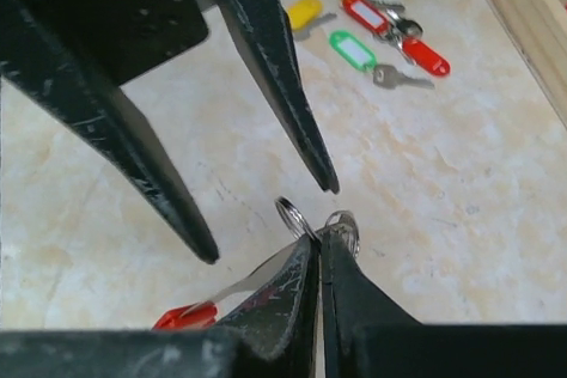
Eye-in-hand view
For avoiding the red-headed key seen at [422, 55], which lateral direction is correct for the gripper? Left.
Do the gripper's fingertips sit more than 0.2 meters away from the silver key seen at [388, 77], measured in a straight line? Reply YES or NO. YES.
left or right: which way does the yellow-tagged key seen at [305, 8] go to reach the red-headed key seen at [422, 55]? Right.
Which side of the frame must the green-tagged key seen at [355, 53] be shifted toward so it is in line with the gripper? Left.
